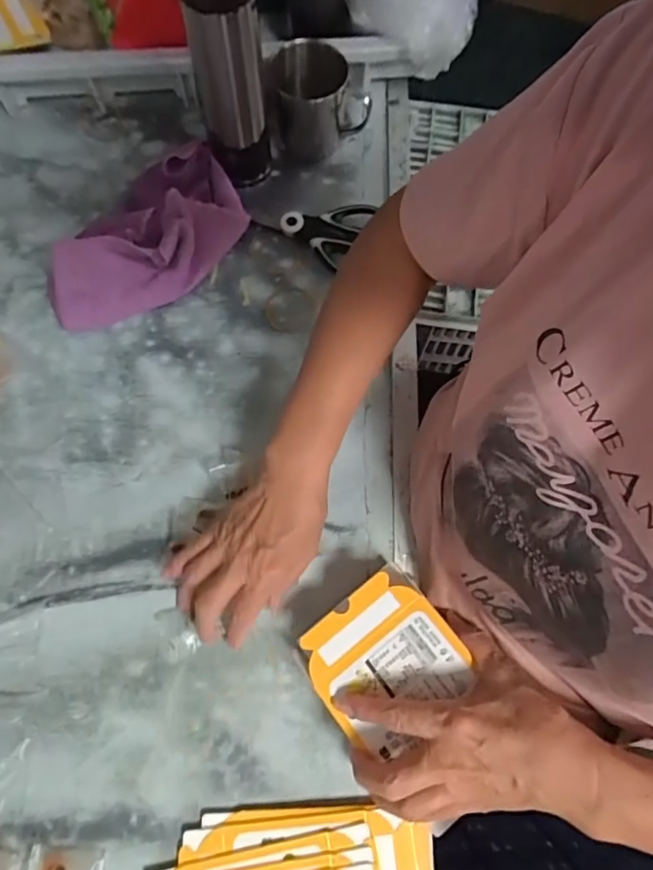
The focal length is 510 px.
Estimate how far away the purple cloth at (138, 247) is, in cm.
52.1
